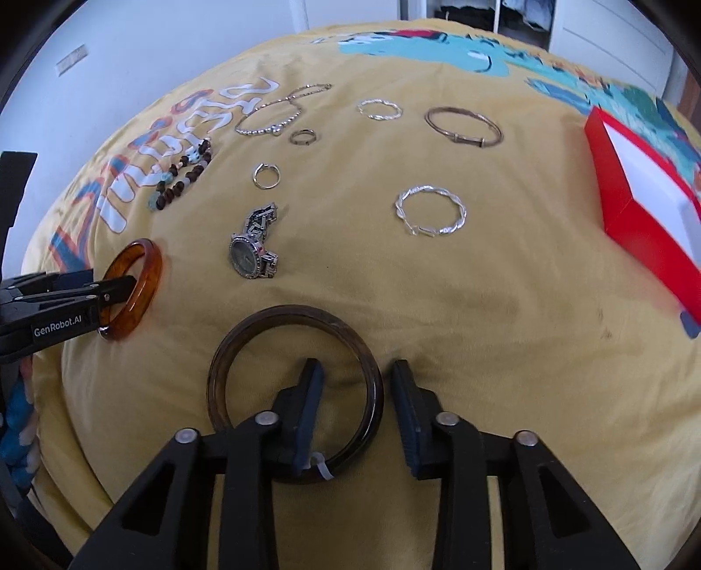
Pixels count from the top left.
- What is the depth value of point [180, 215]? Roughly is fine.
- 15 centimetres
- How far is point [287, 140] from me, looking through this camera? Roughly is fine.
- 19 centimetres
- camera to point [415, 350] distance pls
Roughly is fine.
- 11 centimetres
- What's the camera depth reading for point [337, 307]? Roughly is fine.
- 12 centimetres
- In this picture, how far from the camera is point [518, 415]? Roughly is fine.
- 9 centimetres
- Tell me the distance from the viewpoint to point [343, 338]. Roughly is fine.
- 11 centimetres
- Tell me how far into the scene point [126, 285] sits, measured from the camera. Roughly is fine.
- 13 centimetres
